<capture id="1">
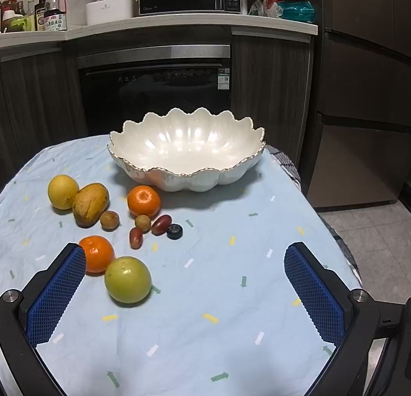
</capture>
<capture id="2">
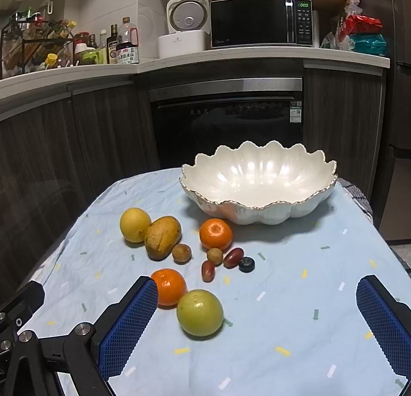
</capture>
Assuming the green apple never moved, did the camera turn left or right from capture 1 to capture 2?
left
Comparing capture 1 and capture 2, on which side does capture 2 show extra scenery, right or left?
left
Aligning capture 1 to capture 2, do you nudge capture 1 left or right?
right
